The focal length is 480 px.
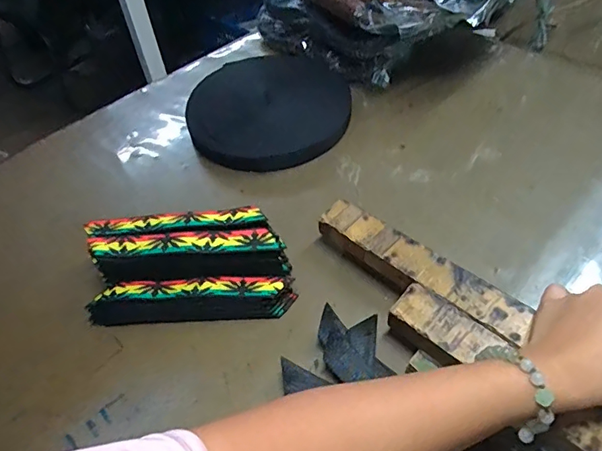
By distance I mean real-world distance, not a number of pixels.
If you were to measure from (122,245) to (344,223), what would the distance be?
205 millimetres

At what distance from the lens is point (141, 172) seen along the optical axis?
0.602 metres

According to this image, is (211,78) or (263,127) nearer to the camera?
(263,127)

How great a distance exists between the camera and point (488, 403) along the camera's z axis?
276 mm

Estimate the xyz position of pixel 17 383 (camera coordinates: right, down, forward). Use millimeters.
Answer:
(-251, 140, 422)

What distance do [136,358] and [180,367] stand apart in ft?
0.144

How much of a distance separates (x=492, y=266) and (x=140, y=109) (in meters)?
0.506

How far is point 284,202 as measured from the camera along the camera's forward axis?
1.783 feet

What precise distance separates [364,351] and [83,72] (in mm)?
2609

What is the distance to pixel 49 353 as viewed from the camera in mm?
443

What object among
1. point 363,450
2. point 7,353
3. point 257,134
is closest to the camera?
point 363,450

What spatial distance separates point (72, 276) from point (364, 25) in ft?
1.480

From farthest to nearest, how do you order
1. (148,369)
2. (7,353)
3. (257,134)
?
1. (257,134)
2. (7,353)
3. (148,369)

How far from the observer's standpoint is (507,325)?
36.7cm

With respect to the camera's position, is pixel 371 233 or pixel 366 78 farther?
pixel 366 78

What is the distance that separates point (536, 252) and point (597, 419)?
184 mm

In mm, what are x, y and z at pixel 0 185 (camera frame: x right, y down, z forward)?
(-397, -53, 630)

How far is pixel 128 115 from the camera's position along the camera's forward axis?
2.188ft

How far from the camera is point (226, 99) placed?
0.623 metres

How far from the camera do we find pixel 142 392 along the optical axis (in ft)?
1.309

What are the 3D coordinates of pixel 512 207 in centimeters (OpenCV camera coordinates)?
(22.6, -1.9, 51.1)

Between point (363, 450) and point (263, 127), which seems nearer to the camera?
point (363, 450)

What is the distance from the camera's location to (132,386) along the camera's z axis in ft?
1.324
